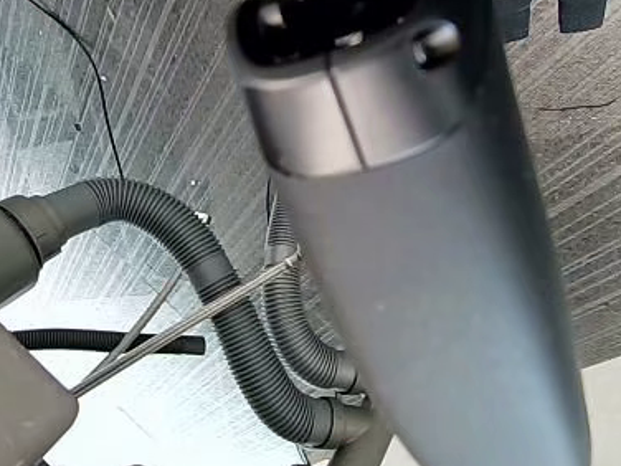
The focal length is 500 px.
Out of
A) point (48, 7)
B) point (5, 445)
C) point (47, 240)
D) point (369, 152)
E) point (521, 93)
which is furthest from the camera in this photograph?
point (48, 7)

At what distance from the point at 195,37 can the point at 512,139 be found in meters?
0.79

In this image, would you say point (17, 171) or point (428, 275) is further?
point (17, 171)

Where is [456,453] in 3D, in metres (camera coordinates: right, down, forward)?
(0.021, 0.032, 0.074)

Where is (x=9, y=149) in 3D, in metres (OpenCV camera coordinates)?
(-0.612, -0.176, 1.095)

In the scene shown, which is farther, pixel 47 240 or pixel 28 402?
pixel 47 240

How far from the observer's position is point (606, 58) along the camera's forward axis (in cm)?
48.8

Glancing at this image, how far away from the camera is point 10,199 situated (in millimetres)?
390

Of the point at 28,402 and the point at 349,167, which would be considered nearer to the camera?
the point at 349,167

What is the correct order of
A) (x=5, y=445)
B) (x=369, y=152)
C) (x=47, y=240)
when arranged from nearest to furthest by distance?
(x=369, y=152) → (x=5, y=445) → (x=47, y=240)

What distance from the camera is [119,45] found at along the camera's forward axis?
830 millimetres

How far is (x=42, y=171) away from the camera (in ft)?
3.57

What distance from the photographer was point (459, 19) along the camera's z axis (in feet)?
0.14

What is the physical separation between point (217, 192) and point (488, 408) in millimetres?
880

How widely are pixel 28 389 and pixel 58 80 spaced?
830 millimetres

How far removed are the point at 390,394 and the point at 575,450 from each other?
0.101ft

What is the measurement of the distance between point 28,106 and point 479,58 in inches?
44.26

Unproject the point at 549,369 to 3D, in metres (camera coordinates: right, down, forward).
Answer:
(0.031, 0.018, 0.064)

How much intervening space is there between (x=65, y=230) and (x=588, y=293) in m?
0.61

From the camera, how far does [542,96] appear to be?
53.7 cm

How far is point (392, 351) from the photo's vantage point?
0.209 feet

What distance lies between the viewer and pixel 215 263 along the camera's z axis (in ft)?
1.53

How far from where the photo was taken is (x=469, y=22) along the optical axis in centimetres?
4.4
